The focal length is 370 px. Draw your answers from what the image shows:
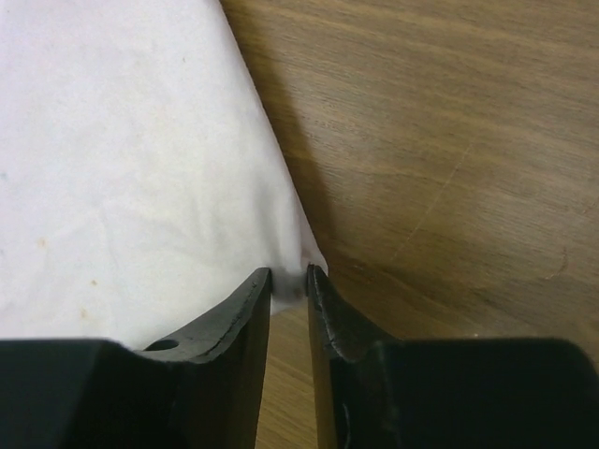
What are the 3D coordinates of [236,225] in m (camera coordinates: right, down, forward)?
(-0.028, -0.001, 0.161)

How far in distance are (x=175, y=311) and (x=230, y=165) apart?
78mm

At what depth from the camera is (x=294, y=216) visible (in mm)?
151

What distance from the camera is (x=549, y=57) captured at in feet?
0.398

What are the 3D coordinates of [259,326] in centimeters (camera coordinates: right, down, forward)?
(-1.0, 2.3, 8.6)

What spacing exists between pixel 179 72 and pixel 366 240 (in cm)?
11.0

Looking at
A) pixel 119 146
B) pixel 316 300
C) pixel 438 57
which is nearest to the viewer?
pixel 316 300

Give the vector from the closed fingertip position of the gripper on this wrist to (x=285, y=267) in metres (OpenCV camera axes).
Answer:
(-0.001, -0.002, 0.005)

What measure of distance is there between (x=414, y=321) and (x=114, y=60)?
0.180m

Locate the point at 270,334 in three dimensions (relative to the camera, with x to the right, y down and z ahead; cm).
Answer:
(-0.8, 2.6, 9.0)

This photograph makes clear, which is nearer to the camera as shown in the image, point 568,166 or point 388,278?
point 568,166

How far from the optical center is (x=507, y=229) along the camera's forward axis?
0.442ft

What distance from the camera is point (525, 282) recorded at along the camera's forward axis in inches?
5.34

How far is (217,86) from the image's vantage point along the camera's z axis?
0.508 feet

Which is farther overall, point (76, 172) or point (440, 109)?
point (76, 172)

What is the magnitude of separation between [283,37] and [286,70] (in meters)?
0.013

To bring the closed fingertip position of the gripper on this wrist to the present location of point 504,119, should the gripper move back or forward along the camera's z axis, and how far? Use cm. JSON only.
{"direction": "back", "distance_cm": 2.0}

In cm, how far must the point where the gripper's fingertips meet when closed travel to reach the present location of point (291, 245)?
1.2

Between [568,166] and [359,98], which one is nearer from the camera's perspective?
[568,166]

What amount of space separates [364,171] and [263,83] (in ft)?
0.192

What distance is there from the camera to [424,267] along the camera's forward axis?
0.148 m

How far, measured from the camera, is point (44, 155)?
19.7 centimetres

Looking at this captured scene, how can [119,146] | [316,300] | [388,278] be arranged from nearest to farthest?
[316,300] → [388,278] → [119,146]

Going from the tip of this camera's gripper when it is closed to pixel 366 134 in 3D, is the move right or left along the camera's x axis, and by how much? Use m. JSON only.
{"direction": "right", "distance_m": 0.031}

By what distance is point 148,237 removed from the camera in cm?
18.0

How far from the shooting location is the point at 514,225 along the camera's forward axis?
0.134 meters

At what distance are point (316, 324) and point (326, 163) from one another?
85 mm
